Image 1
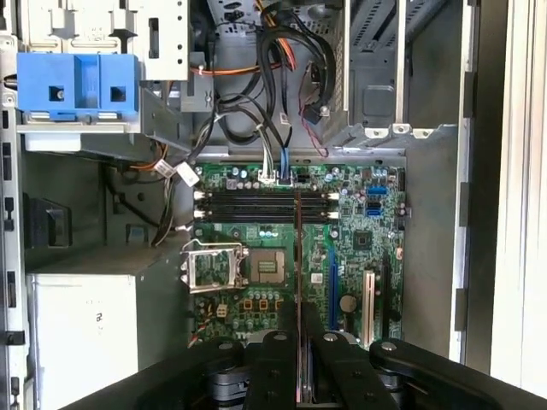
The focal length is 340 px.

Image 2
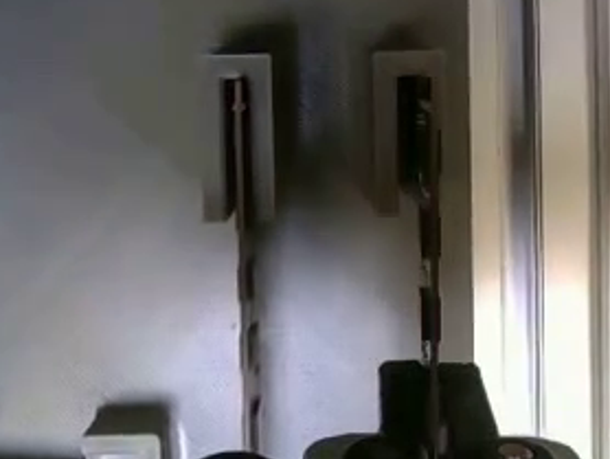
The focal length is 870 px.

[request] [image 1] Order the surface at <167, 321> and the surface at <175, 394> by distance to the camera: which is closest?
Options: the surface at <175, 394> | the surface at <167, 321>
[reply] the surface at <175, 394>
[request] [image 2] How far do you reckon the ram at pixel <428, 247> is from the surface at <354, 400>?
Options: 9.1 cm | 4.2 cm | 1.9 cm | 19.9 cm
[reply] 4.2 cm
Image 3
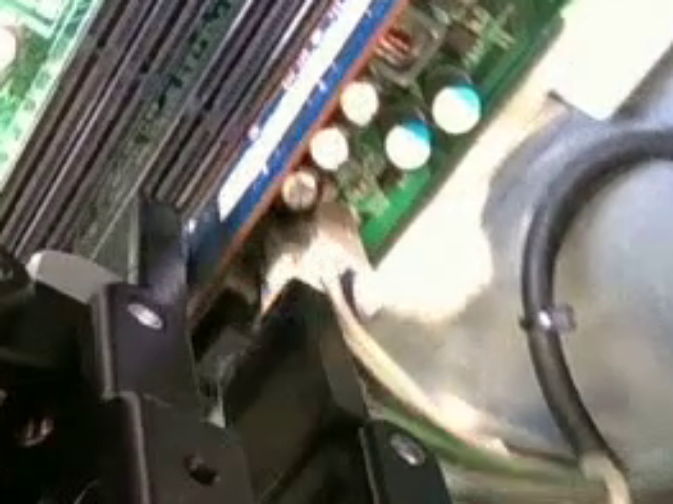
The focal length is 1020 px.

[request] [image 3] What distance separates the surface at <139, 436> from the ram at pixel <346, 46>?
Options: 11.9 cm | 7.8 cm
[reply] 7.8 cm
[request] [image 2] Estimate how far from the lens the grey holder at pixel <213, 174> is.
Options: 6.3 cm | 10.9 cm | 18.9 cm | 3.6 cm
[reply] 18.9 cm
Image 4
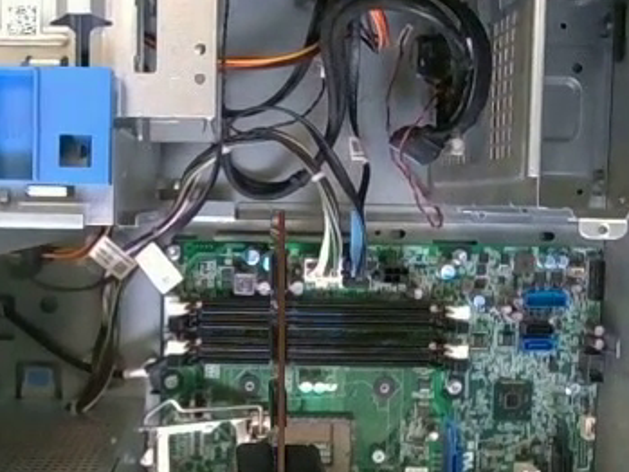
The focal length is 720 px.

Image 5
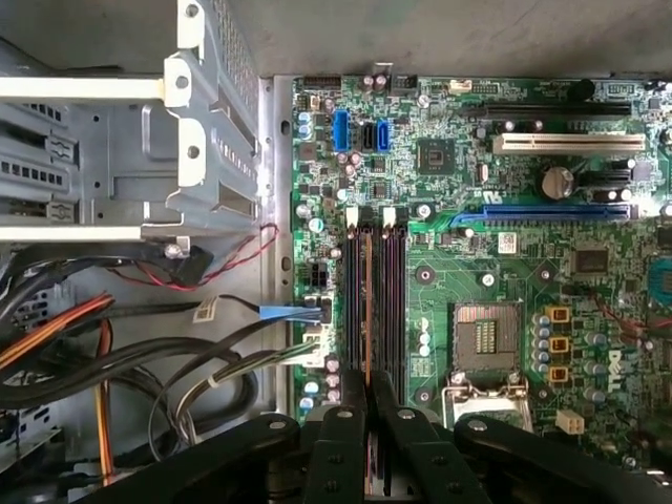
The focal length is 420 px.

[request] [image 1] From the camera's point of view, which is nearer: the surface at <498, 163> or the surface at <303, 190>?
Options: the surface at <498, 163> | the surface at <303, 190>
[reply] the surface at <498, 163>
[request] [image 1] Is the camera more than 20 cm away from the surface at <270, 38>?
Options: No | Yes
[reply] Yes
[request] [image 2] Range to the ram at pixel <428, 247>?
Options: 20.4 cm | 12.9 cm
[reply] 20.4 cm
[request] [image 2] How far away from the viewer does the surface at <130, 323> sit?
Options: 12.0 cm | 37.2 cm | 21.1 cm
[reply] 21.1 cm
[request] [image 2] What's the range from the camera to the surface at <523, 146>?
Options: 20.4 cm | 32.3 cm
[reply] 20.4 cm
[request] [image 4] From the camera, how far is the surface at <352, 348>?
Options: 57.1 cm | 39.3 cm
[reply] 39.3 cm
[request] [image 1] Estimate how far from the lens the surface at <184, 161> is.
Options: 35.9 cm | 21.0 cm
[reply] 35.9 cm
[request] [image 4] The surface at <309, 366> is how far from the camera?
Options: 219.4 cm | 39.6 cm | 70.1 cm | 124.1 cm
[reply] 39.6 cm
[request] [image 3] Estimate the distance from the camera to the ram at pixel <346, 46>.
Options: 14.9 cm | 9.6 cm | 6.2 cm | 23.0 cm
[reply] 14.9 cm
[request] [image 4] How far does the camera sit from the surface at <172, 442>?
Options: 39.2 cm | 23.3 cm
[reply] 39.2 cm
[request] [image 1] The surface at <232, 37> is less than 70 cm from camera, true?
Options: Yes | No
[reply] Yes
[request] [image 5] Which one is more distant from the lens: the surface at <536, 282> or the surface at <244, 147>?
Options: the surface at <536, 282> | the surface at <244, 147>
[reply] the surface at <536, 282>
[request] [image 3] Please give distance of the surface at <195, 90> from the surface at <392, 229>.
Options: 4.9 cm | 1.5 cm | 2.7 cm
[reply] 4.9 cm
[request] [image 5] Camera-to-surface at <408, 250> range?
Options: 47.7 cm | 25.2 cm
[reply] 25.2 cm
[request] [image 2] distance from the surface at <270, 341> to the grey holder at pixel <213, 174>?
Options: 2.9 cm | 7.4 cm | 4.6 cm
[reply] 4.6 cm
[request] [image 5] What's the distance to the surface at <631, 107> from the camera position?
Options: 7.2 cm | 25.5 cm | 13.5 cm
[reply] 25.5 cm
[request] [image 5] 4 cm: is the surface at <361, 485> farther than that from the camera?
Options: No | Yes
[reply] Yes
